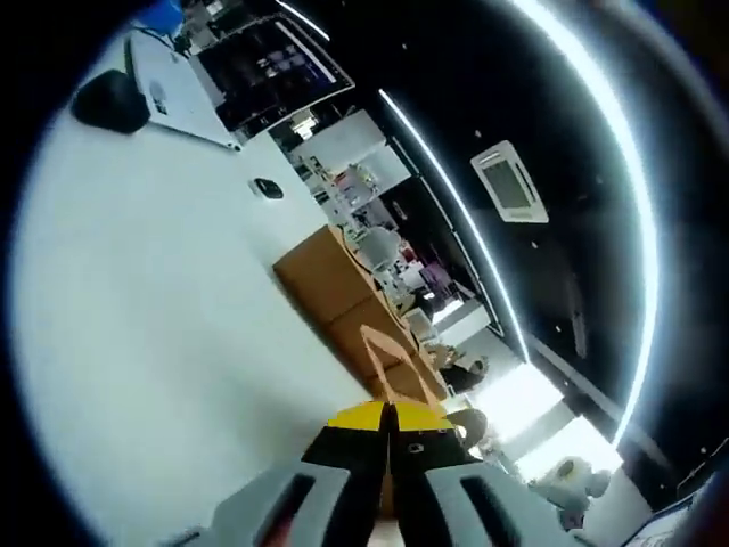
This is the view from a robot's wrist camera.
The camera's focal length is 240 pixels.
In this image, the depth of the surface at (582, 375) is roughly 2.84 meters.
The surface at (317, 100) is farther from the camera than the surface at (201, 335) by 0.21 meters.
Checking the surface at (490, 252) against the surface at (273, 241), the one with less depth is the surface at (273, 241).
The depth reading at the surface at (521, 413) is 3.64 meters.
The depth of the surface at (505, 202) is 2.43 meters.
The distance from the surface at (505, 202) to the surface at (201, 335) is 3.00 meters.
